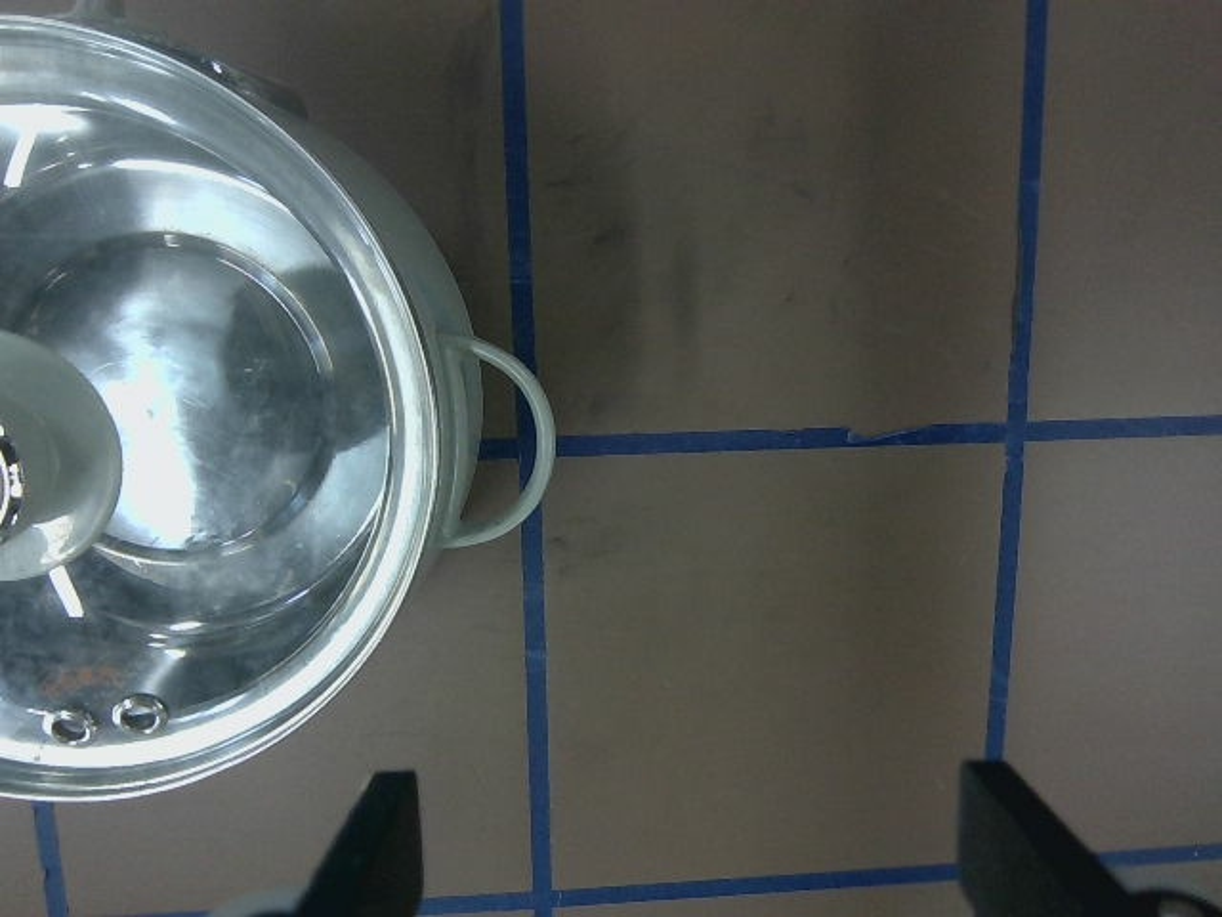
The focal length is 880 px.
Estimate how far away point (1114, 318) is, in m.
0.42
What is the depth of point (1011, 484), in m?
0.43
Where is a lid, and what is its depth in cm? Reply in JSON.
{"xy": [188, 262], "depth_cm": 34.6}
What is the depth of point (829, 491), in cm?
42.8
